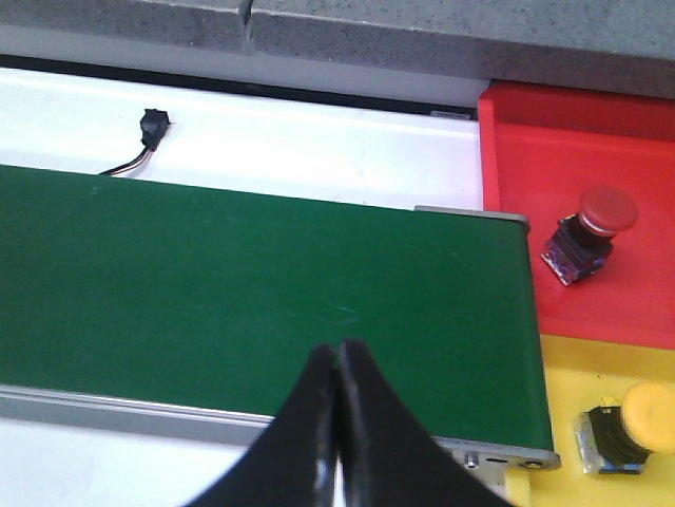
Prompt: Please tell me the depth of the red tray at (570, 148) as seen from the camera.
Response: About 0.478 meters

Prompt: Estimate the real-world distance between the red tray at (570, 148) and the red button at (590, 231).
Response: About 0.156 meters

Prompt: Work out how far the belt at (265, 286) is from the camera's viewpoint.
Response: About 0.312 meters

Prompt: Say the depth of the yellow button at (631, 421).
Response: About 0.272 meters

Prompt: Need to know the nearer one: the yellow tray at (590, 374) or the point at (89, 331).
Response: The point at (89, 331)

Prompt: Compute the depth difference, the point at (192, 32) minus the red button at (590, 231).
Response: About 0.098 meters

